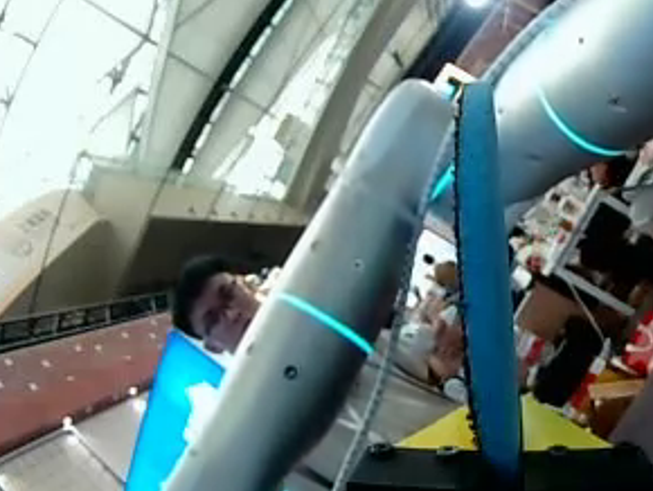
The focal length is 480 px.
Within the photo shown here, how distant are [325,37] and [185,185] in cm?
277.8

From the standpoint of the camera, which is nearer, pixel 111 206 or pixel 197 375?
pixel 197 375

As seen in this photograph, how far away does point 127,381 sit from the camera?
3516mm

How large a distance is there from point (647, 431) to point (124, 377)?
3.75 metres

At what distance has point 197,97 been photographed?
5.51 metres

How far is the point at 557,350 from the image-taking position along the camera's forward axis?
90.07 inches

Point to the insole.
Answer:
[487,260]

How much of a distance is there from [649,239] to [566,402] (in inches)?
41.37

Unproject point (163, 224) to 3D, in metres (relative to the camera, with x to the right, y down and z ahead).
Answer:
(-2.109, -0.238, 5.784)

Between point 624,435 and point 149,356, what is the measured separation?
4.01 m

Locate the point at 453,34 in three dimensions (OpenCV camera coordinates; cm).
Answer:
(178.6, -325.8, 663.2)

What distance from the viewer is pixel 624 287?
235.4cm

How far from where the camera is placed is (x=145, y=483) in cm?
148.3

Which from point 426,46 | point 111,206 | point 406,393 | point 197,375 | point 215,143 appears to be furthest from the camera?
point 426,46

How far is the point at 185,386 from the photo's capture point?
4.613ft

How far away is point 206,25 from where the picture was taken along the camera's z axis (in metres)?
4.99

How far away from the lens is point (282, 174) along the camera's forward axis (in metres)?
7.12

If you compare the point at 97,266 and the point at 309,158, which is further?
the point at 309,158
